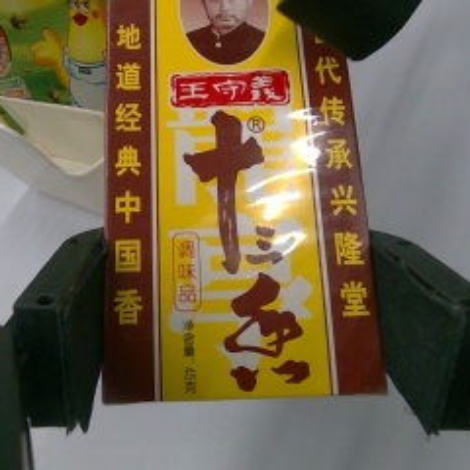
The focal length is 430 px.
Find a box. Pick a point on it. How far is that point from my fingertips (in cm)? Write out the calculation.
Where the fingertips would meet: pixel (226, 263), depth ≈ 11.4 cm
Box: pixel (243, 306), depth ≈ 8.0 cm
Forward = object depth - fingertip depth = 8.0 - 11.4 = -3.4 cm
Right of the fingertips ≈ 0.0 cm
Down from the fingertips ≈ 0.6 cm
Straight-line distance = √(forward² + right² + down²) = √((-3.4)² + 0.0² + 0.6²) = 3.5 cm
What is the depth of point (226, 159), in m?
0.09
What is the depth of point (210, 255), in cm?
8.2
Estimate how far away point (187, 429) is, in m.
0.17
